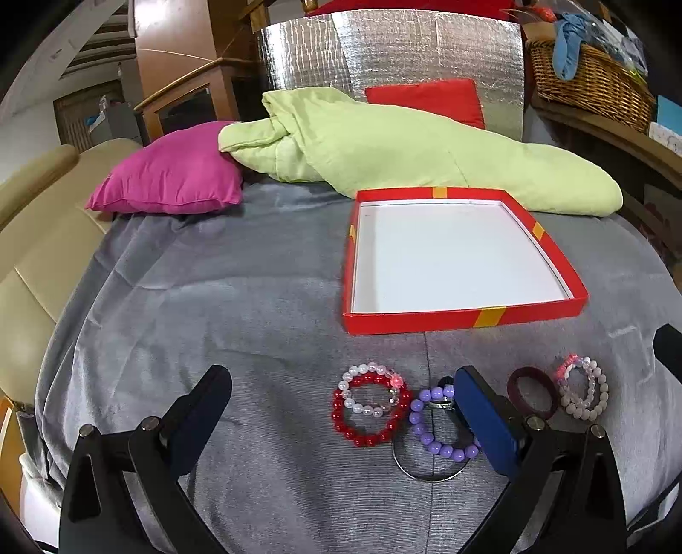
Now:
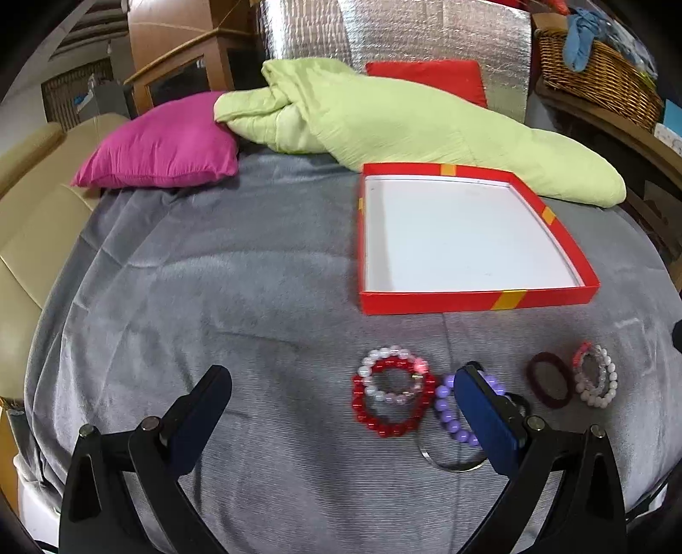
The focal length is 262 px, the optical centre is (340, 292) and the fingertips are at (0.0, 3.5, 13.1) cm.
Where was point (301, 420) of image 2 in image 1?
[286, 428]
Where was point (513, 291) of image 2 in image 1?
[494, 307]
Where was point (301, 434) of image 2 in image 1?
[285, 440]
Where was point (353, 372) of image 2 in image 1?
[335, 386]
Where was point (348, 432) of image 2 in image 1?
[327, 441]
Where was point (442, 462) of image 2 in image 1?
[416, 472]
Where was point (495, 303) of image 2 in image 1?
[476, 320]
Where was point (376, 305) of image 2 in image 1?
[360, 325]
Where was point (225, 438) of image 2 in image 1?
[219, 443]
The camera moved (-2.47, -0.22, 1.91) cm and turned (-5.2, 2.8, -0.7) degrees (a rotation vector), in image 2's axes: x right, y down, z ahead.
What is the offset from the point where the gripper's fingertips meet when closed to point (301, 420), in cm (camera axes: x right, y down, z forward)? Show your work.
Match in image 1: (286, 428)
Lens distortion: too large to triangulate
Estimated depth ≈ 16.9 cm
Right of the camera ≈ -2.8 cm
Down from the camera ≈ 9.1 cm
From the fingertips = (right, down, depth) − fingertips = (-2.8, 9.1, 16.9) − (0.0, 3.5, 13.1) = (-2.8, 5.6, 3.8) cm
If I closed now, would that point be between the fingertips? no
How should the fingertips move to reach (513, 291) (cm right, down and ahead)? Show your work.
Match in image 1: (494, 307)
Lens distortion: too large to triangulate
Estimated depth ≈ 18.9 cm
Right of the camera ≈ 14.8 cm
Down from the camera ≈ -0.1 cm
From the fingertips = (right, down, depth) − fingertips = (14.8, -0.1, 18.9) − (0.0, 3.5, 13.1) = (14.8, -3.6, 5.8) cm
If I closed now, would that point be between the fingertips? no
